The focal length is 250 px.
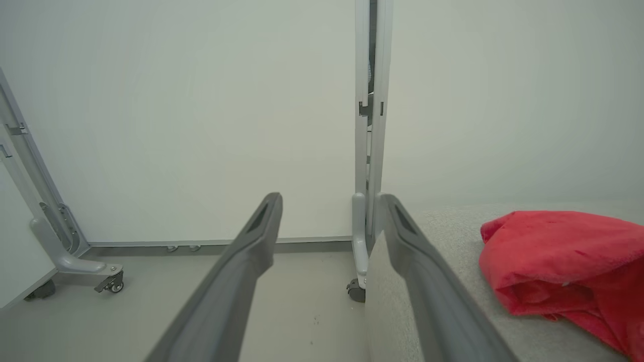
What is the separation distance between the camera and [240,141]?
68.4cm

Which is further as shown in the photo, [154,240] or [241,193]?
[154,240]

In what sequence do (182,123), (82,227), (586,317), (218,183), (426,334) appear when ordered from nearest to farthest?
(426,334), (586,317), (182,123), (218,183), (82,227)

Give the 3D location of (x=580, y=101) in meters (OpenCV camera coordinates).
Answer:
(0.676, -0.206, 0.610)

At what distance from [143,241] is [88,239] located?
0.674 ft

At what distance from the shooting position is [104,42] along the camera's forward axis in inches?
22.92

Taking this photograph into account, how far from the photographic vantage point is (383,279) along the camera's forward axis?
37.3 centimetres

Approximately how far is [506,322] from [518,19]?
659 mm

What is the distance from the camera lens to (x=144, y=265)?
83.5 cm

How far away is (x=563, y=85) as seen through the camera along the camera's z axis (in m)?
0.60

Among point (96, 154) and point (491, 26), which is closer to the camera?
point (491, 26)

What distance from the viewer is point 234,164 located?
2.328 feet

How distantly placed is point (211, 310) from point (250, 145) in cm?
66.2

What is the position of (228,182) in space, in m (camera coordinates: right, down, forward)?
(-0.273, 0.006, 0.732)

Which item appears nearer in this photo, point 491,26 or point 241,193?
point 491,26

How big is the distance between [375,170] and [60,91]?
0.89m

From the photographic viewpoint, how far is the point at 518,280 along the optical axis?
214mm

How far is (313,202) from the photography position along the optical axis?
757mm

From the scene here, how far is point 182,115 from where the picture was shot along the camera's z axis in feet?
2.15

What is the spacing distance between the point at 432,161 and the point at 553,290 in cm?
50.7

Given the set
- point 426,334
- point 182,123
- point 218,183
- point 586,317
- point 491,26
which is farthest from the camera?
point 218,183

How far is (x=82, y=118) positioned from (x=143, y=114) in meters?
0.18

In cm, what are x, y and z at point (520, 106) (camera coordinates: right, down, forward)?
(51.6, -19.1, 62.2)
